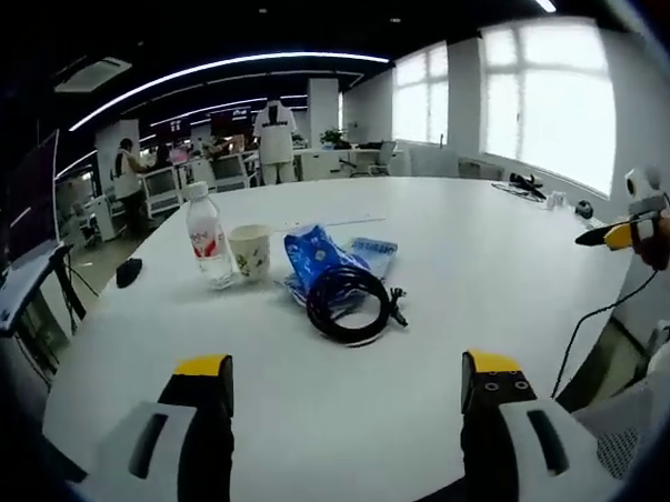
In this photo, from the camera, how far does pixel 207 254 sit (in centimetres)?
32.5

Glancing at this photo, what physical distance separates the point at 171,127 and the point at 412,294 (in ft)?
12.206

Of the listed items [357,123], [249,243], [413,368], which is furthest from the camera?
[357,123]

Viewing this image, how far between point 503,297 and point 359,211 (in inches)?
18.54

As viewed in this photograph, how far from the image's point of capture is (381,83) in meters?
4.280

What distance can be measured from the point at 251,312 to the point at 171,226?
0.599 m

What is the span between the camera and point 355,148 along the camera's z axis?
341.3 centimetres

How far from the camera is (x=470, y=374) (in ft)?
0.255

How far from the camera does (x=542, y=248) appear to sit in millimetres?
455

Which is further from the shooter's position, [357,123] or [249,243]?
[357,123]

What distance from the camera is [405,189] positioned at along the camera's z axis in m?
0.938

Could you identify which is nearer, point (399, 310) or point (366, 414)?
point (366, 414)

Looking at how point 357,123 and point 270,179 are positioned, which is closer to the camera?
point 270,179

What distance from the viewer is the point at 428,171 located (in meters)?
1.657

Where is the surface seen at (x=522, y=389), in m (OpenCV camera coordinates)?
(0.072, 0.054, 0.056)

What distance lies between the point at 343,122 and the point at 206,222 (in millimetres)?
6923

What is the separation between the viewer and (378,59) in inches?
134.77

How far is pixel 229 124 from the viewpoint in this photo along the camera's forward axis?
2678 millimetres

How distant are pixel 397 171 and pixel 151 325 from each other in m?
3.409

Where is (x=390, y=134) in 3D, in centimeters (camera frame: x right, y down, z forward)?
(115.9, -248.4, 447.1)

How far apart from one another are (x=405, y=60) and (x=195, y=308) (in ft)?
16.692

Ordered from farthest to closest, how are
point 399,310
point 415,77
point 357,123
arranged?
point 357,123 → point 415,77 → point 399,310

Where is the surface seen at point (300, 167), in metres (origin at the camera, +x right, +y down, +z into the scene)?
(-0.487, -1.163, 3.094)
